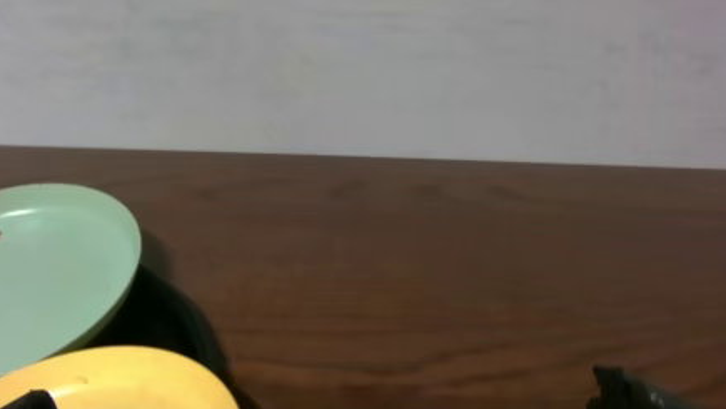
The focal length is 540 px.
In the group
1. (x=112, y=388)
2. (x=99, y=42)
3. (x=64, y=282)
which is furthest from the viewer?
(x=99, y=42)

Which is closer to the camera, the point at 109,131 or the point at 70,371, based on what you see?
the point at 70,371

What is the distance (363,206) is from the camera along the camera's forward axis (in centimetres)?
52.1

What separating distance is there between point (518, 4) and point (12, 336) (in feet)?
1.722

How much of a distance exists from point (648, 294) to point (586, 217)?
11.9cm

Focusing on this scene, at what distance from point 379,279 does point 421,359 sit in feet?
0.286

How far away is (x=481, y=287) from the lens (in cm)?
41.7

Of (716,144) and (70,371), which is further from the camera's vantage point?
(716,144)

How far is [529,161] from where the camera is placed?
642 millimetres

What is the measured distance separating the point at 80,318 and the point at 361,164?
1.159 feet

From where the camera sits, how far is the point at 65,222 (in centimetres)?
39.0

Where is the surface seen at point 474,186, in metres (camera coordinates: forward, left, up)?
(0.576, -0.114, 0.018)

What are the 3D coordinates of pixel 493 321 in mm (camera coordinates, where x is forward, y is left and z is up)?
(381, -89, -81)

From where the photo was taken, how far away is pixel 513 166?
0.632m

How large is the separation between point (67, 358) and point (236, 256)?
180mm

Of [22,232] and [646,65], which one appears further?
[646,65]

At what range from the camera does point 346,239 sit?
466mm

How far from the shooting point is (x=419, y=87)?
59.4 centimetres

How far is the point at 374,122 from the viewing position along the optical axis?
1.996ft

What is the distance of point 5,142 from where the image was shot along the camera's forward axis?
59.9 cm

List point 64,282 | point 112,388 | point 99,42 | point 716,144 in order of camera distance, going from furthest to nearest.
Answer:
point 716,144 → point 99,42 → point 64,282 → point 112,388

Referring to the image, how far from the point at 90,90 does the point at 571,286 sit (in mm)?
515

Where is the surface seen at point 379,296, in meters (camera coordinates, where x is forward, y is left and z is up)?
(0.397, -0.011, -0.067)
